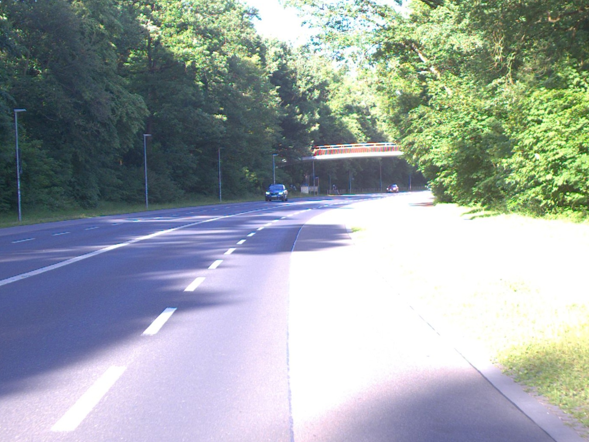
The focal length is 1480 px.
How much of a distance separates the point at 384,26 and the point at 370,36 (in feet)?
16.8

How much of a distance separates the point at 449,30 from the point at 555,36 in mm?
21201

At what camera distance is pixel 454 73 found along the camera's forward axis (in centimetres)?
7598

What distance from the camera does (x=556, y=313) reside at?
1648 centimetres

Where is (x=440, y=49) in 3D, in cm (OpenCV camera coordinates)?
(756, -878, 7631)

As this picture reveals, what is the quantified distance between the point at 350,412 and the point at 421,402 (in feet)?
2.33

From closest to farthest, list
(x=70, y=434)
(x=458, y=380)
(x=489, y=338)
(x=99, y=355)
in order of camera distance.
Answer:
(x=70, y=434), (x=458, y=380), (x=99, y=355), (x=489, y=338)

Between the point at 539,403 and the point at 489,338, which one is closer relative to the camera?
the point at 539,403

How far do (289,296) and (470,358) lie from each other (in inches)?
282

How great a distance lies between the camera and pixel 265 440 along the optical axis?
8882mm

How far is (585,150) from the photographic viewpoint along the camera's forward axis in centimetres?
4593

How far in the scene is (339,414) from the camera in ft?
33.0

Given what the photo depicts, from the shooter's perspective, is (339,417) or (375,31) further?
(375,31)

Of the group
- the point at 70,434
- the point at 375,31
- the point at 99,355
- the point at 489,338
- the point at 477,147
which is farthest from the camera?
the point at 375,31

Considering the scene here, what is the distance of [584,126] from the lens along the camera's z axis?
155 feet

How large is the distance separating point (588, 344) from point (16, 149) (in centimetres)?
6154

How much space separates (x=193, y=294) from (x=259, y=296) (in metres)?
1.08

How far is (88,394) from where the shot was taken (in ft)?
35.8

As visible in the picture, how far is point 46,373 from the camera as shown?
39.7ft

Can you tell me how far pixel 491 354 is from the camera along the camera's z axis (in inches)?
546

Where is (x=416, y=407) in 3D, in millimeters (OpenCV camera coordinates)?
(861, 1310, 10490)

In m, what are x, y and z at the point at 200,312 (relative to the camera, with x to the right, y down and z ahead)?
(-1.13, 1.10, 17.86)

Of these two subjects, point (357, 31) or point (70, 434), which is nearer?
point (70, 434)
